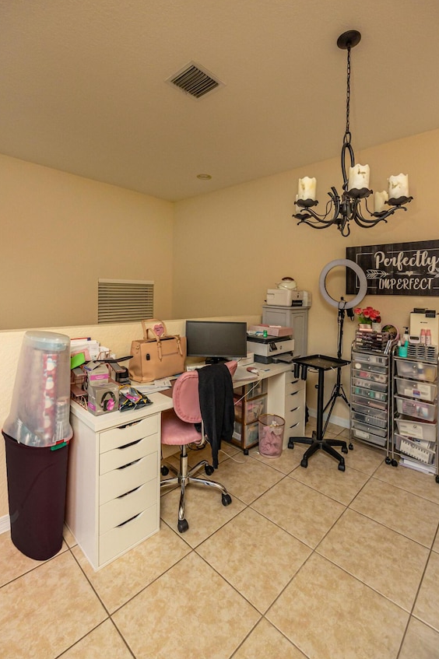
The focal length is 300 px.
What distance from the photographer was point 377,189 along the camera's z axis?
9.52ft

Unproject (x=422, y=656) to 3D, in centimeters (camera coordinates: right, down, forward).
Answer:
(83, 134, 125)

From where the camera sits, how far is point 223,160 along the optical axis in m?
3.30

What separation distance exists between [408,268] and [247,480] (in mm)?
2346

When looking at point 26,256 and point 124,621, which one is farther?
point 26,256

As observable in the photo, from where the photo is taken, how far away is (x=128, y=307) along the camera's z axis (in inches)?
180

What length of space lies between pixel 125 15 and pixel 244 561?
298cm

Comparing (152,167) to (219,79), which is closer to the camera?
(219,79)

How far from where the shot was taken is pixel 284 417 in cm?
283

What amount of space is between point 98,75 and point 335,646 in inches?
133

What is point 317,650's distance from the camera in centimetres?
127

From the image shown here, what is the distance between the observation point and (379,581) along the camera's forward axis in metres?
1.57

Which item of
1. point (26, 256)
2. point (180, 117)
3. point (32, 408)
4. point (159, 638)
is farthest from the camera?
point (26, 256)

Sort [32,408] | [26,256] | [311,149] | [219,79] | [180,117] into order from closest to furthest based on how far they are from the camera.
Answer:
[32,408] < [219,79] < [180,117] < [311,149] < [26,256]

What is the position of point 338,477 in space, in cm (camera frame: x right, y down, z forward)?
(96, 119, 244)

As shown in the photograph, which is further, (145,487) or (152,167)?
(152,167)

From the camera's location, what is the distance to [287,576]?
5.24 feet

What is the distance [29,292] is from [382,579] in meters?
4.06

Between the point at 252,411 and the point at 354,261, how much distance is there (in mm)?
1814

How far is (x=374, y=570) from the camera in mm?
1625

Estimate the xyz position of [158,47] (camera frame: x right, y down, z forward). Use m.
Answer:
(-0.36, -1.66, 1.76)

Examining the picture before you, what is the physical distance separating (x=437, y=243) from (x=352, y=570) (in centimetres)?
254

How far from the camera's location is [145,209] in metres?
4.59
